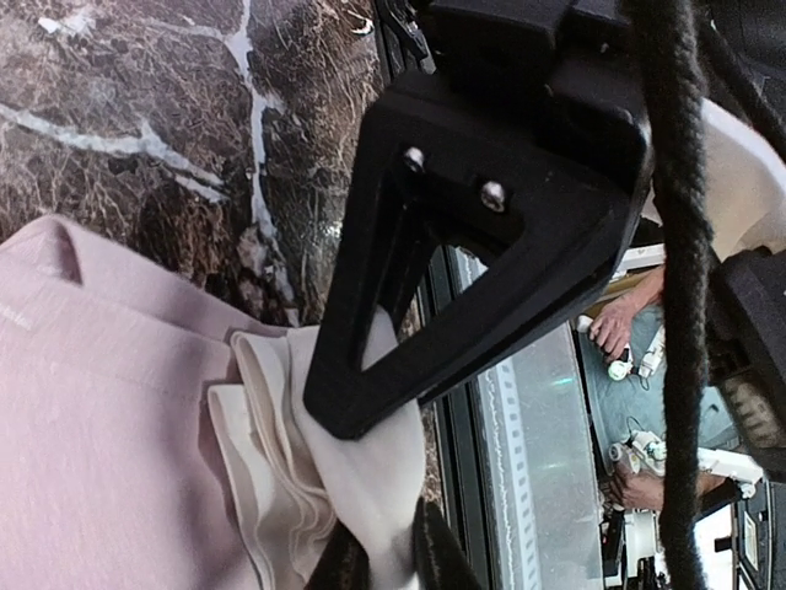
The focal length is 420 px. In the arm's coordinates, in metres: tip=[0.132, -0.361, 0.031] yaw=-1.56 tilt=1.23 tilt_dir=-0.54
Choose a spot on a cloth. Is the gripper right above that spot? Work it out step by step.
Cloth: pixel (364, 482)
Where the gripper would land: (324, 518)
Gap right in the image ≈ -0.019 m, ignoring height (the point only appears right of the landing spot because of the viewpoint)
Gap up in the image ≈ 0.008 m
Image right, in the arm's axes = (cos(yaw), sin(yaw)) = (cos(-1.56), sin(-1.56)) = (0.011, -1.000)
Image up, in the arm's axes = (-sin(yaw), cos(yaw)) = (1.000, 0.011)
Move = gap right * image right + gap up * image up = -0.019 * (0.011, -1.000) + 0.008 * (1.000, 0.011) = (0.008, 0.019) m
New position = tip + move = (0.132, -0.361) + (0.008, 0.019) = (0.140, -0.342) m
Length of the move = sqrt(0.008^2 + 0.019^2) = 0.021 m
Lined up (within 0.02 m)? 0.021 >= 0.02, so no
